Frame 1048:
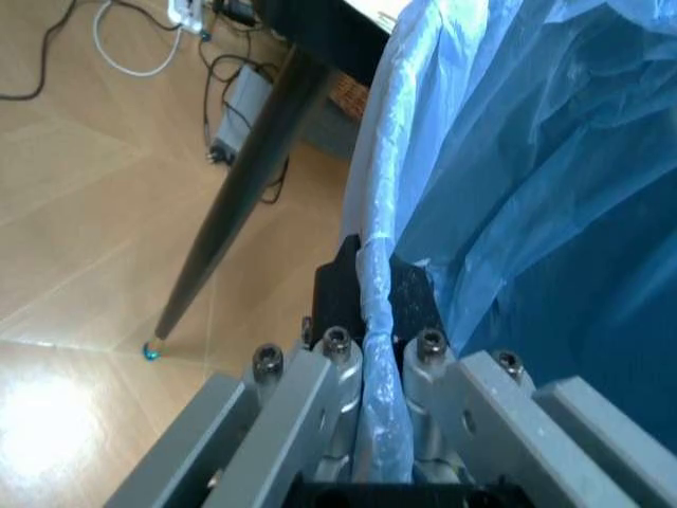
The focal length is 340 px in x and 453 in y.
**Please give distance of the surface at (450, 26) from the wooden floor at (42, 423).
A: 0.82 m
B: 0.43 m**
A

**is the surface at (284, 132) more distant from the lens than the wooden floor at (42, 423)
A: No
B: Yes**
A

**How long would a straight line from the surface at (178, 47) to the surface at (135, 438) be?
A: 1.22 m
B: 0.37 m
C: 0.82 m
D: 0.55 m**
C

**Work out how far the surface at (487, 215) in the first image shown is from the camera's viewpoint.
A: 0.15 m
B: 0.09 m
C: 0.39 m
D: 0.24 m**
D

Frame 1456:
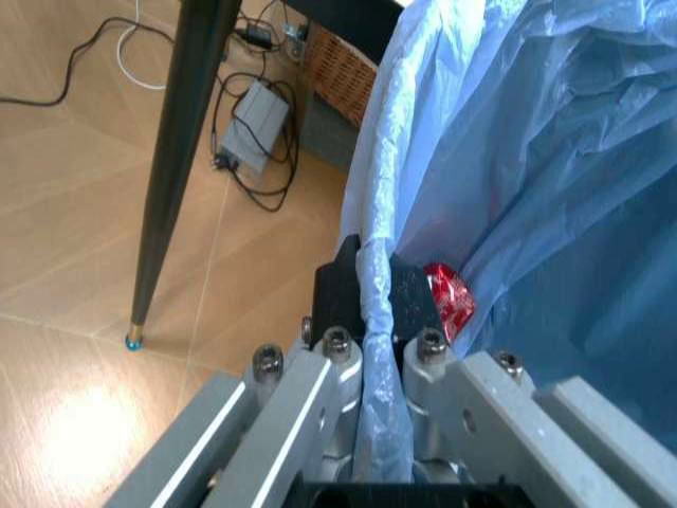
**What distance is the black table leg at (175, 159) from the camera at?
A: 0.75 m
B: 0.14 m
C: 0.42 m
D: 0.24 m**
C

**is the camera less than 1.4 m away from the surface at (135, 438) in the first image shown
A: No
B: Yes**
B

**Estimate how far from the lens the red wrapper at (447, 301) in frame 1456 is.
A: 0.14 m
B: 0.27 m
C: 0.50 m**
B

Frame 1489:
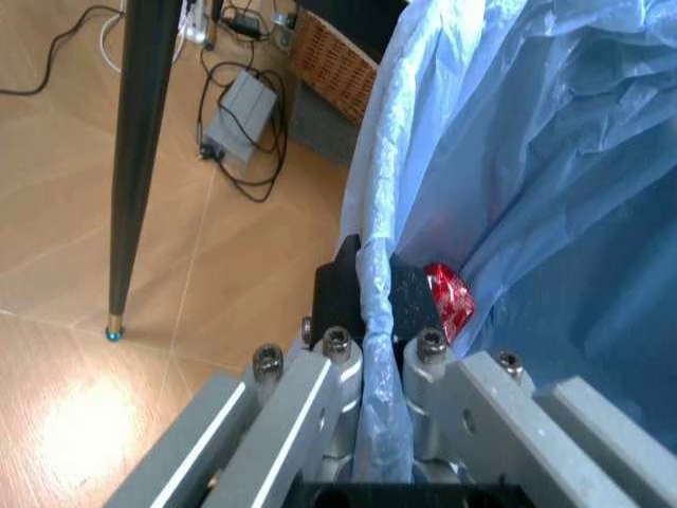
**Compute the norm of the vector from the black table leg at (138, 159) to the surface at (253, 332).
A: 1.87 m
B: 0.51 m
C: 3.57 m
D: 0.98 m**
B

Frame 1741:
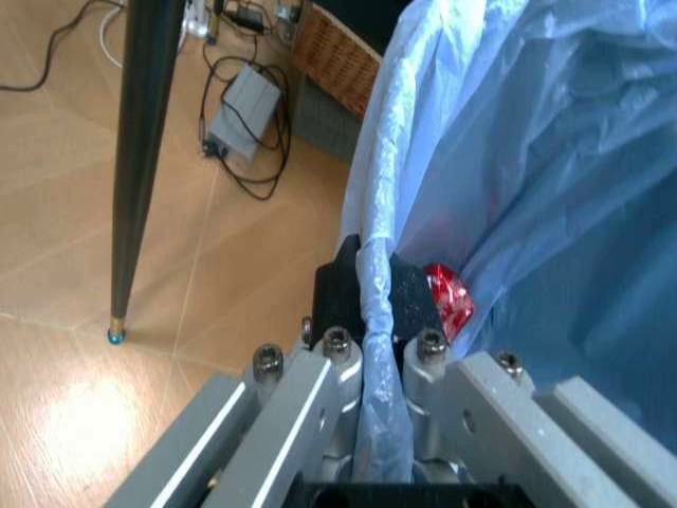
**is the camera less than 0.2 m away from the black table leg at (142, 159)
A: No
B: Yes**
A

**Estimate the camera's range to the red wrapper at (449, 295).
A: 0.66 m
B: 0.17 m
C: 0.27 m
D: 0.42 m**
C

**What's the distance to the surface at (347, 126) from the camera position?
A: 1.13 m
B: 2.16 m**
A

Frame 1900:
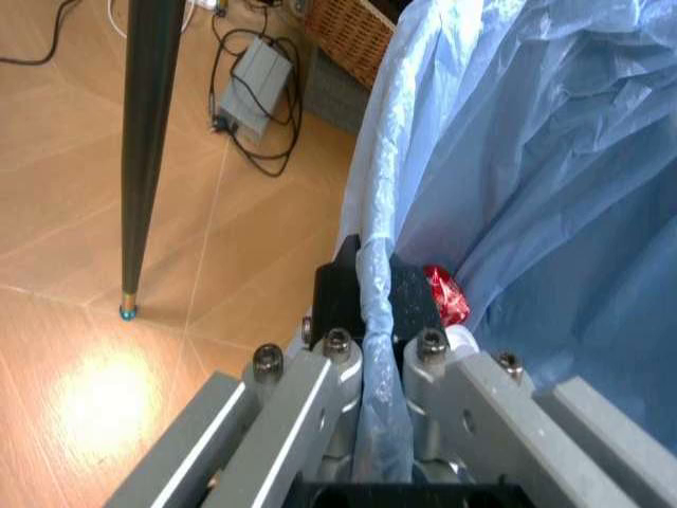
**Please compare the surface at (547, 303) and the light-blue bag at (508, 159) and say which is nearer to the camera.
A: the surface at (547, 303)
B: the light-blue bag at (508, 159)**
B

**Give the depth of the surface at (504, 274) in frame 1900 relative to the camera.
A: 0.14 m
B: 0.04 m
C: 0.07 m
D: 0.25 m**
D

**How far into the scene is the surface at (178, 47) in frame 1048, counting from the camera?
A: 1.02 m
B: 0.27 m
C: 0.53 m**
A

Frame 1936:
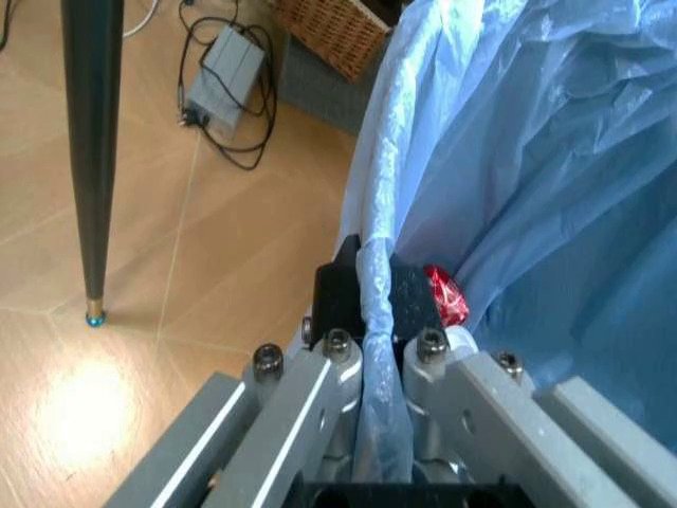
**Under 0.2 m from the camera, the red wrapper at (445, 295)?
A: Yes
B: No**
B

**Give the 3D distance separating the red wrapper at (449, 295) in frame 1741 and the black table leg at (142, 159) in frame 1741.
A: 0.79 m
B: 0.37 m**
B

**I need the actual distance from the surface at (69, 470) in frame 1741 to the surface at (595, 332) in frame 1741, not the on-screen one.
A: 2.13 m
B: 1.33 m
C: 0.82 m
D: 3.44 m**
C

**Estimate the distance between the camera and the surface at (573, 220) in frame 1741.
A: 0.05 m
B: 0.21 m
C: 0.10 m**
B

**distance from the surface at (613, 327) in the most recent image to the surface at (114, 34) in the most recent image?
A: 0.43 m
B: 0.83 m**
A

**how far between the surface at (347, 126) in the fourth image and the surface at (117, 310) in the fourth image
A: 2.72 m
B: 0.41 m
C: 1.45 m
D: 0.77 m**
D

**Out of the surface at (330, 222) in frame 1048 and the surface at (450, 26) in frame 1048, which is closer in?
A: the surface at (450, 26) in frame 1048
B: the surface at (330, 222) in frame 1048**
A

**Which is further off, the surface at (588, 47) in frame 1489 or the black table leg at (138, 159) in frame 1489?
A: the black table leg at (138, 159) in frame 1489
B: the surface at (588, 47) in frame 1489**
A

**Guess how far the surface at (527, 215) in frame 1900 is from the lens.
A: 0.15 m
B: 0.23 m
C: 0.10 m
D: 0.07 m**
B

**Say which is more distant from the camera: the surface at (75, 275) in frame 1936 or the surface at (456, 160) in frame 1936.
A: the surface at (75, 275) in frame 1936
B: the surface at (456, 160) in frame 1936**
A

